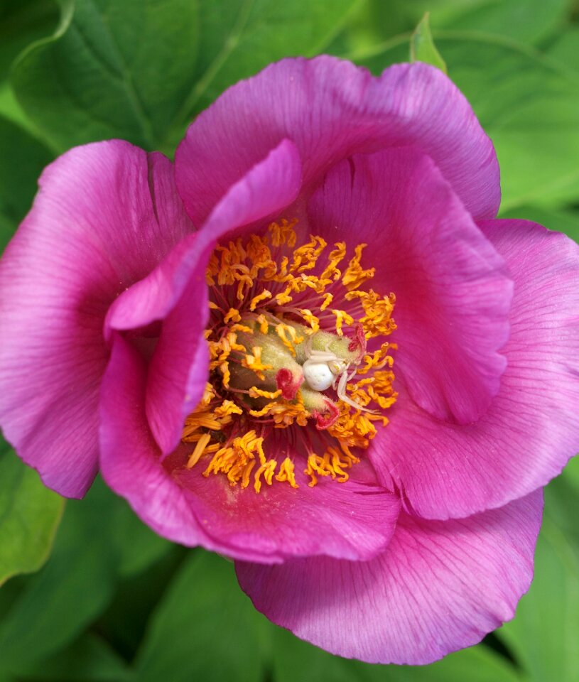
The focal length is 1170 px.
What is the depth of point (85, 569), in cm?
27.0
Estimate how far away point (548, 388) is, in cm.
20.9
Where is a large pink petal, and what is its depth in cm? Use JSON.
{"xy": [337, 127], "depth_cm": 19.7}
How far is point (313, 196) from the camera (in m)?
0.216
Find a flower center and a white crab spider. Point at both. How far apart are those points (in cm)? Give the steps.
Flower center: pixel (290, 362), depth ≈ 22.2 cm
White crab spider: pixel (329, 374), depth ≈ 22.1 cm
Difference in the image plane ≈ 0.8 cm
Depth difference = 22.2 - 22.1 = 0.1 cm
Straight-line distance = √(difference in the image plane² + depth difference²) = √(0.8² + 0.1²) = 0.8 cm
